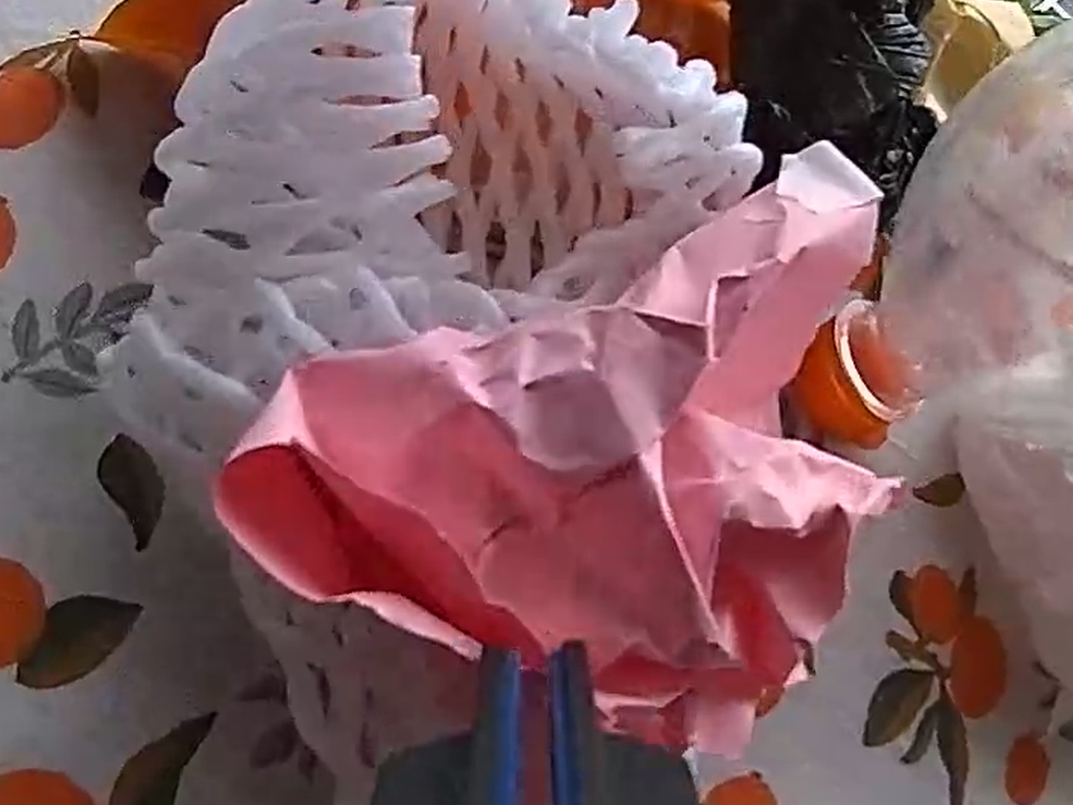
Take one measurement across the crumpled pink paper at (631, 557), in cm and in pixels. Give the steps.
True span ≈ 6.9 cm
Edges: (530, 317), (713, 752)
Span in pixels = sqrt((713 - 530)^2 + (752 - 317)^2) = 472 px
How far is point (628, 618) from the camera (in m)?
0.13
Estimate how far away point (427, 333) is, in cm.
13.2
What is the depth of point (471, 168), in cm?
13.7
